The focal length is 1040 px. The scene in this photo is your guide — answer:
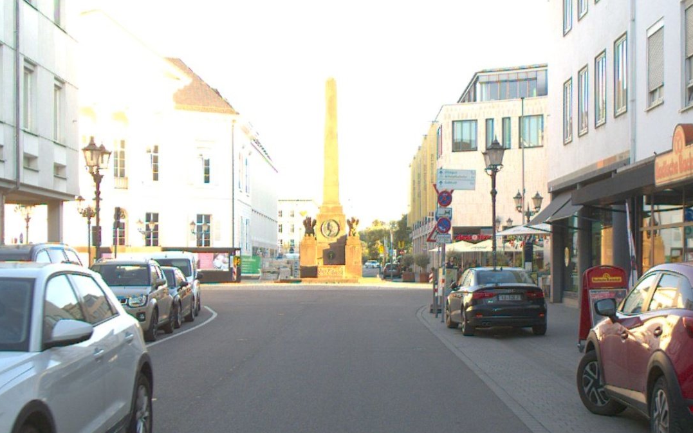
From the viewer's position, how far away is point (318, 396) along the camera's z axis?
11.6 meters

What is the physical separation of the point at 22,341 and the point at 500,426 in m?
5.14

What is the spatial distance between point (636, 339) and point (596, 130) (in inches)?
884

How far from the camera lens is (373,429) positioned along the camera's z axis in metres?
9.46

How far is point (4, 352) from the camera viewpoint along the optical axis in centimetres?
583

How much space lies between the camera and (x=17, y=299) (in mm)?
8248

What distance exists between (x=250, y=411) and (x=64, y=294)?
4282mm

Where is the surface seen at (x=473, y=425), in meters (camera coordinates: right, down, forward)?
(1.21, 1.89, 9.76)

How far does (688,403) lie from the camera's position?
303 inches

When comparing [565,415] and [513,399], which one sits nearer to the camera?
[565,415]

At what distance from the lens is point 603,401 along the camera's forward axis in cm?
1047

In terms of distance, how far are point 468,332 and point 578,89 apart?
13943 millimetres

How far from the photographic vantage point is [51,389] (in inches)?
223

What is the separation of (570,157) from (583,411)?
80.6ft

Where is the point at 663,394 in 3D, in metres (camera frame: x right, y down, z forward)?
(2.55, 1.37, 8.22)

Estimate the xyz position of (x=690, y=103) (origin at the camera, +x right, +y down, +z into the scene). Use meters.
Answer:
(7.51, -2.36, 22.53)

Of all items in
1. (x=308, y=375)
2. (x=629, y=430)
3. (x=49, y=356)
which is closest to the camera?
(x=49, y=356)

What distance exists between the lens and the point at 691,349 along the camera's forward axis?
769cm

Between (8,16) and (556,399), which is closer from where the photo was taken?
(556,399)

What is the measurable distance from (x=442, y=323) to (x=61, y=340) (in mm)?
20546

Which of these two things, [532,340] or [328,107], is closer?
[532,340]

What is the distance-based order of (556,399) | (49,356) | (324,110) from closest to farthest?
(49,356) < (556,399) < (324,110)

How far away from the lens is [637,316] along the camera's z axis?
953 cm
